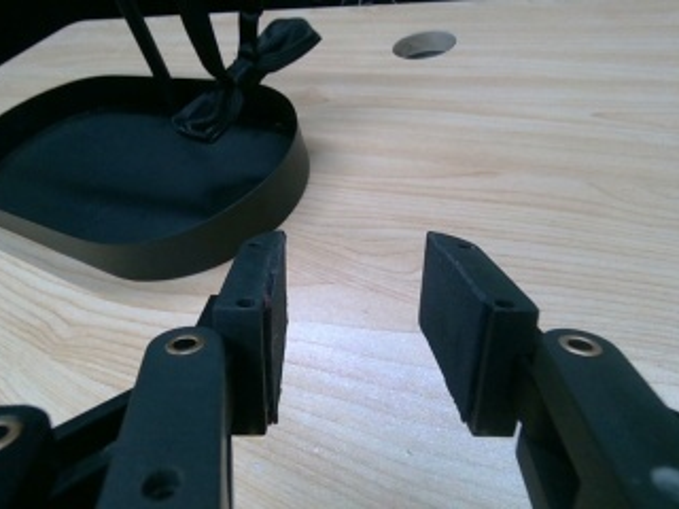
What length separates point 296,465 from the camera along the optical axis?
0.165m

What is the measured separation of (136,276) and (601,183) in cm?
24.2

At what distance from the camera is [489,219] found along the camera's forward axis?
229 mm

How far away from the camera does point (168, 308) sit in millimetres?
228

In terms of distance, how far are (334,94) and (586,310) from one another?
235mm

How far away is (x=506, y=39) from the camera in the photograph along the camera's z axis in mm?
351

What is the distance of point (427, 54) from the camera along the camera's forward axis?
1.227 feet

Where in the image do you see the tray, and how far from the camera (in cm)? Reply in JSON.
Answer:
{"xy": [132, 249], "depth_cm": 22.2}

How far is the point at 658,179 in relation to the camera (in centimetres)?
22.6

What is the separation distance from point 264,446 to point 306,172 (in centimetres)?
15.8

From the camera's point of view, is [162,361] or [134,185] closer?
[162,361]

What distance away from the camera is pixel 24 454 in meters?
0.050

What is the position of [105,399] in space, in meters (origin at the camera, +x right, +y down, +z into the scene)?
(-0.104, 0.064, 0.198)

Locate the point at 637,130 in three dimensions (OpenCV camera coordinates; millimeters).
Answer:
(159, -67, 253)

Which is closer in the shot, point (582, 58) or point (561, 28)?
point (582, 58)

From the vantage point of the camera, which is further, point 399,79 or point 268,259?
point 399,79

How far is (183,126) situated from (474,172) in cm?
16.2

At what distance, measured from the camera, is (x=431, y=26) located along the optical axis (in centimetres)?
39.0
